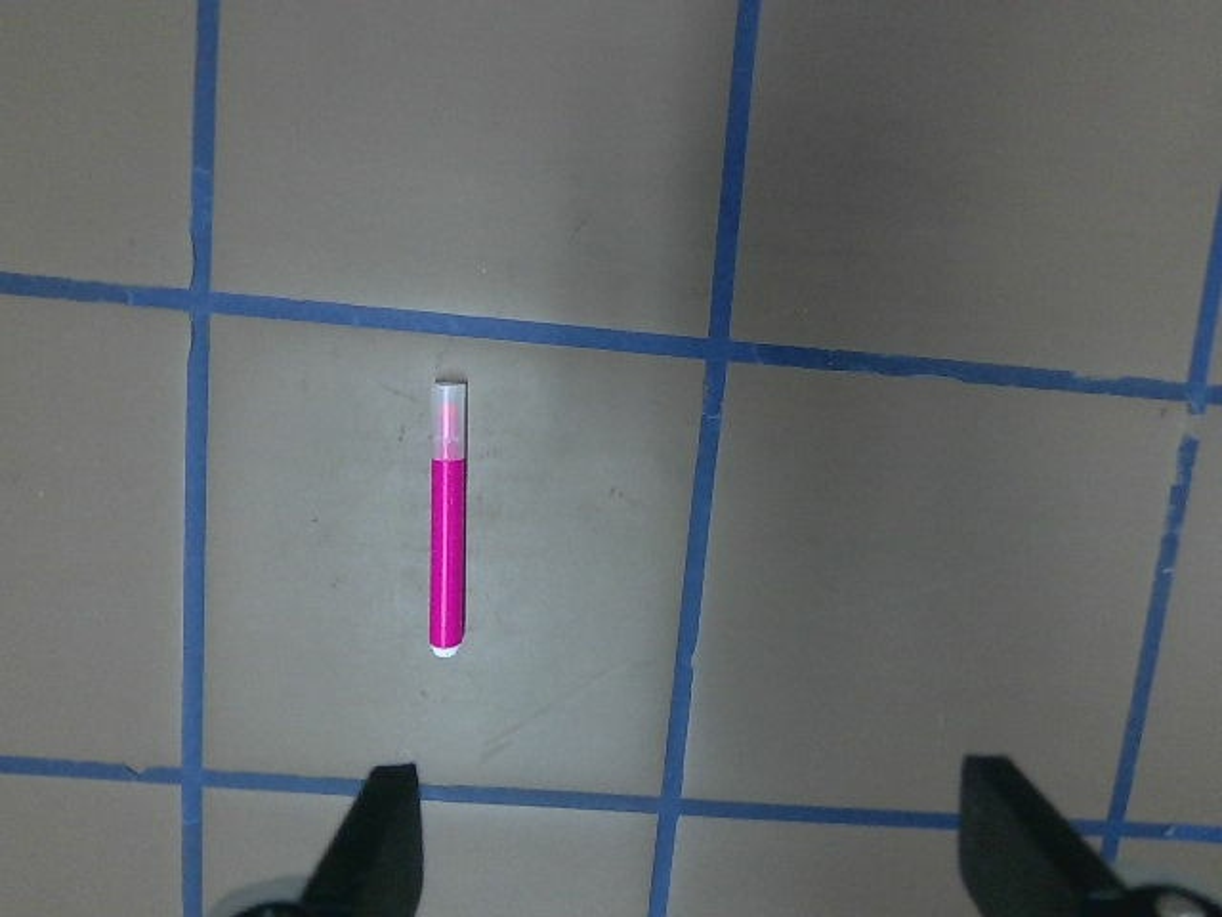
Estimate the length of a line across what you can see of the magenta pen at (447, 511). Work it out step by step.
Real size ≈ 13.0 cm
Opposite edges: (447, 381), (447, 656)
Size in pixels = 656 - 381 = 275 px
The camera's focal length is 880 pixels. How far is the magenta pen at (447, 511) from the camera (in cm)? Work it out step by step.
Depth = focal length * real size / size in pixels = 880 * 13.0 / 275 = 41.6 cm
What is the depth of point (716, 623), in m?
0.433
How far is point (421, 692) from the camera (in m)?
0.431
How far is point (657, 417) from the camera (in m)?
0.412
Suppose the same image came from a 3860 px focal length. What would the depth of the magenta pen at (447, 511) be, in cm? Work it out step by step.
Depth = focal length * real size / size in pixels = 3860 * 13.0 / 275 = 182.5 cm
